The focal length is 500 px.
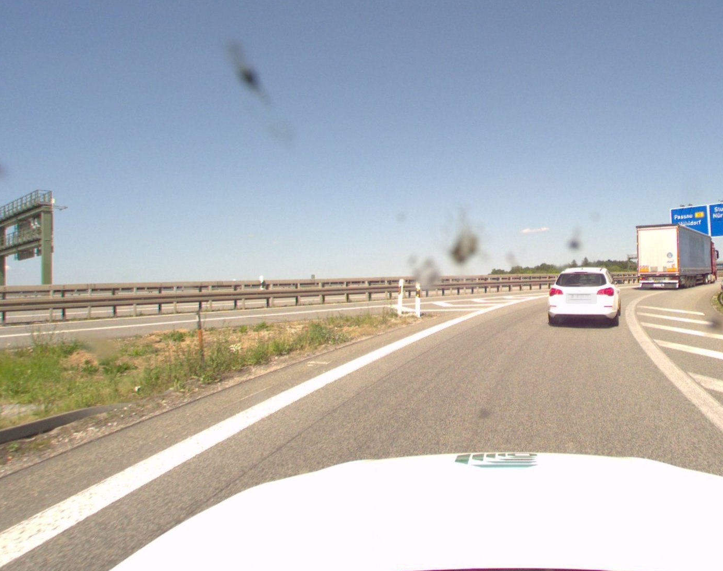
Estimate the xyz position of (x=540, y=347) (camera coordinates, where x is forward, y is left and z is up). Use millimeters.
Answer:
(8944, -3333, -1155)

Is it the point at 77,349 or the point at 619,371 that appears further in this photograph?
the point at 77,349

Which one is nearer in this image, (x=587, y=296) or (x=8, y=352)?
(x=8, y=352)

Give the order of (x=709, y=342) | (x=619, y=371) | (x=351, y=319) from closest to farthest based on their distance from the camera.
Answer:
(x=619, y=371), (x=709, y=342), (x=351, y=319)

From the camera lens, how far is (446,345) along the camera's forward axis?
9481mm

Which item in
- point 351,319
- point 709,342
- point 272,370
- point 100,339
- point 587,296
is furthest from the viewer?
point 351,319

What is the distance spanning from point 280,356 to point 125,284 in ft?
39.1

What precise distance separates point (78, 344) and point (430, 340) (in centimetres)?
609

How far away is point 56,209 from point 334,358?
181 feet

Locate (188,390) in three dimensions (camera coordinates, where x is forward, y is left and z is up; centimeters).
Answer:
(678, 193, -122)

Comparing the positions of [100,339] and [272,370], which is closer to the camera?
[272,370]

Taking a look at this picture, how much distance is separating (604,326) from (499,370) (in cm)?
595

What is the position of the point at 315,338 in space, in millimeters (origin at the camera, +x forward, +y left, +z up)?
(10601, 787, -1023)

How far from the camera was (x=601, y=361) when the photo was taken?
7344mm

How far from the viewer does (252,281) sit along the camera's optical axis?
72.7 feet

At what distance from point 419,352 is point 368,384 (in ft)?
7.87

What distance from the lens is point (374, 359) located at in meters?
8.29

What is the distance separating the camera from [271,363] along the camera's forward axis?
868 centimetres

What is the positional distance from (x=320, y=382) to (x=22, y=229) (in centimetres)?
6028

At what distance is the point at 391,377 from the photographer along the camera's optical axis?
700cm

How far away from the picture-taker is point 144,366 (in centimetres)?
838

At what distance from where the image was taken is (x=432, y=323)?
13.2 meters

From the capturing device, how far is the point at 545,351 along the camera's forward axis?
8501 millimetres
